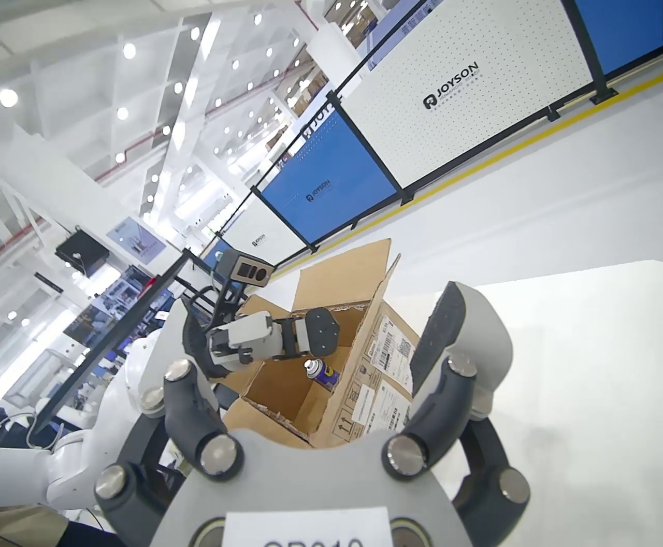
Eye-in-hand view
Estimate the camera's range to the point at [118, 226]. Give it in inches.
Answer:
121.5 inches.
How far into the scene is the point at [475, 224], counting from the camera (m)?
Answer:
1.494 metres.
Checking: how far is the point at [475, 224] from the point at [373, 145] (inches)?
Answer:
49.2 inches.
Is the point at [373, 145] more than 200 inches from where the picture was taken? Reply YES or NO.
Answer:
NO.
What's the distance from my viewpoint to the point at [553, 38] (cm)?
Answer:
124.9 centimetres.
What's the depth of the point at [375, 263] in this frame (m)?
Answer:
0.453 metres.
